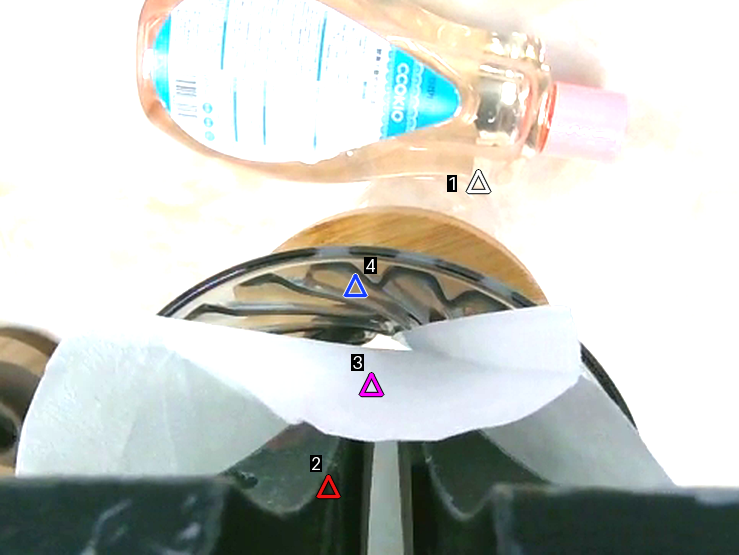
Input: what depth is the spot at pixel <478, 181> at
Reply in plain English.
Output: The range from the camera to the spot at pixel <478, 181> is 29.2 cm.
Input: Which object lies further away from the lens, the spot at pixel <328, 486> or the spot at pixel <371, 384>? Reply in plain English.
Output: Of the spot at pixel <328, 486> and the spot at pixel <371, 384>, the more remote from the camera is the spot at pixel <371, 384>.
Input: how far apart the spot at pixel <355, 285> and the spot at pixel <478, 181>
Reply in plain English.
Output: Measured point to point, the spot at pixel <355, 285> and the spot at pixel <478, 181> are 20.1 cm apart.
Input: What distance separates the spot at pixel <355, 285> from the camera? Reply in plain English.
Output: The photo places the spot at pixel <355, 285> at a depth of 10.6 cm.
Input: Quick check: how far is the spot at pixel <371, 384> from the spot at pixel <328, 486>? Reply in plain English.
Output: Between the spot at pixel <371, 384> and the spot at pixel <328, 486>, the distance is 3.3 cm.
